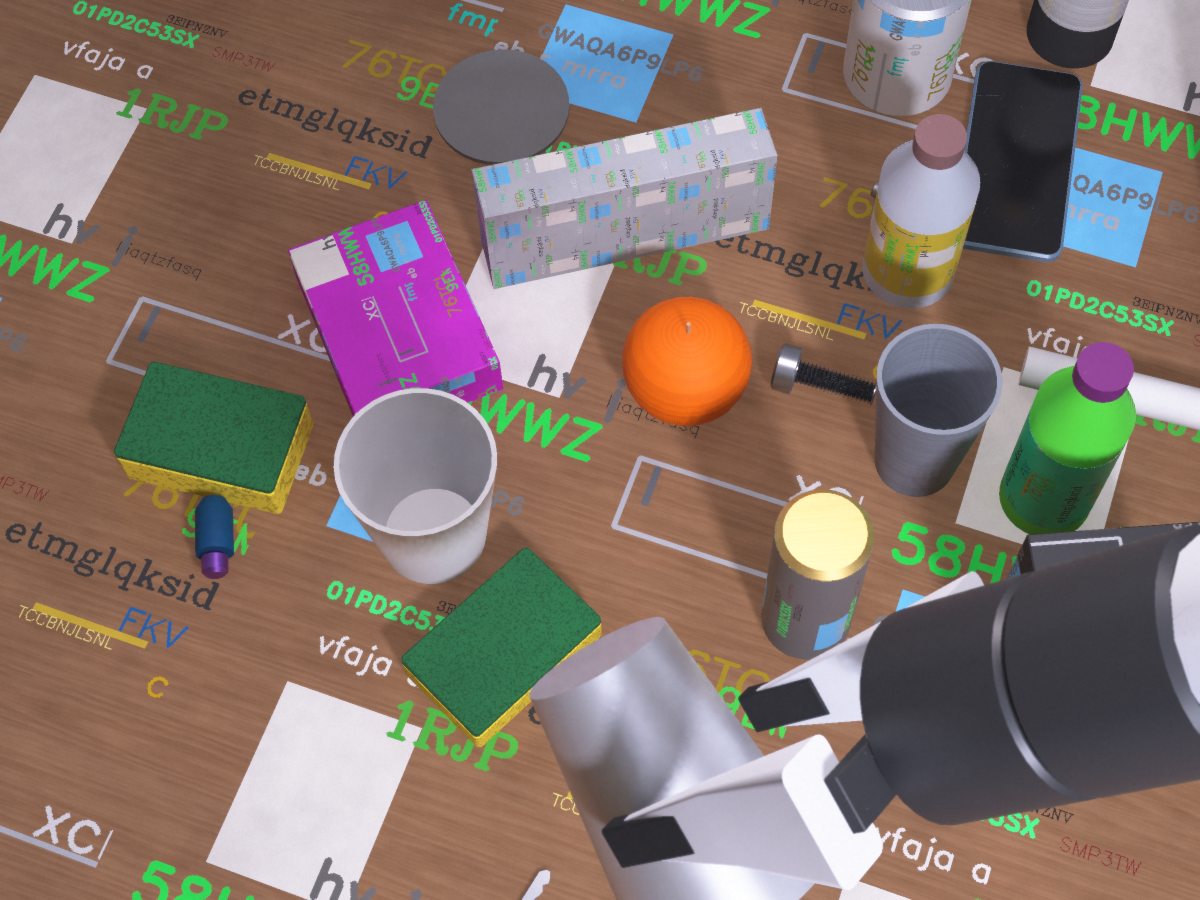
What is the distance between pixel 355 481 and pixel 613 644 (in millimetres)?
396

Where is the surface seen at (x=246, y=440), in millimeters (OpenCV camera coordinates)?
(-213, -6, 1165)

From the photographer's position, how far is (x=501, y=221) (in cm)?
118.0

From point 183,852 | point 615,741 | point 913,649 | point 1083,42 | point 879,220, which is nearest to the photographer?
point 913,649

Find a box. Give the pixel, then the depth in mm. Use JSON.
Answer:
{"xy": [625, 197], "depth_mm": 1189}

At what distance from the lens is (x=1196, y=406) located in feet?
3.864

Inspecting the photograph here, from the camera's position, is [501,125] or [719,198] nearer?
[719,198]

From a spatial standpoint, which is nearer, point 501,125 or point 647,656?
point 647,656

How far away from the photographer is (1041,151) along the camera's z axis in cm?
127.9

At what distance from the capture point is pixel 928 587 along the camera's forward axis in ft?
3.793

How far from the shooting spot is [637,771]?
713mm

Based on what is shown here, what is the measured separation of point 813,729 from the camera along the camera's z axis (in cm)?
112.0

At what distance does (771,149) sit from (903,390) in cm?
17.0

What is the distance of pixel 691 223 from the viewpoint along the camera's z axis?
1.235 metres

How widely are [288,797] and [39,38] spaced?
58.0 centimetres

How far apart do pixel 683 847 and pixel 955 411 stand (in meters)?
0.545

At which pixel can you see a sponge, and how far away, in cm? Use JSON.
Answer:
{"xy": [214, 437], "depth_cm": 116.6}

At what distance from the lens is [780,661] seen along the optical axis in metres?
1.138

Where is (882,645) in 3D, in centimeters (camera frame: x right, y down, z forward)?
(9.3, 6.4, 63.7)
